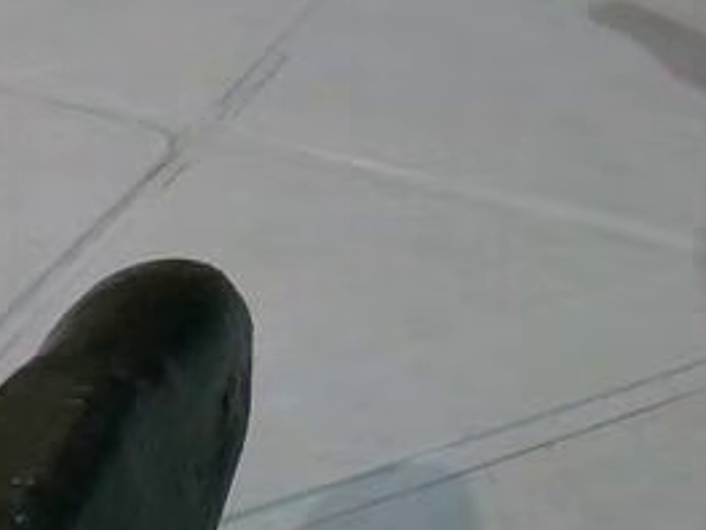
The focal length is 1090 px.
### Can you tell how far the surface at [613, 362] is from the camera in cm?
Approx. 15.1cm.

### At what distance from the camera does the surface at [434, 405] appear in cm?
Approx. 14.5cm.

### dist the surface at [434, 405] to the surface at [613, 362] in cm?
Approx. 2.7cm.

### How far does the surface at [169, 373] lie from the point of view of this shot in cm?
Approx. 8.3cm.

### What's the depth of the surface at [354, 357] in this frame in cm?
Approx. 15.4cm.

